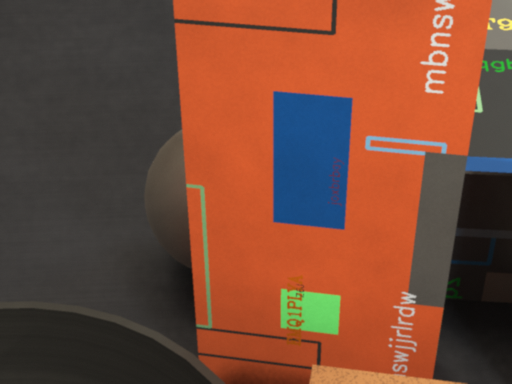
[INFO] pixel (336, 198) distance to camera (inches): 11.8
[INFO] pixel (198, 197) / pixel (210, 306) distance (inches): 1.9
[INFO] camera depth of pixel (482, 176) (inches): 14.4
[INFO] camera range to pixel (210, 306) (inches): 13.4
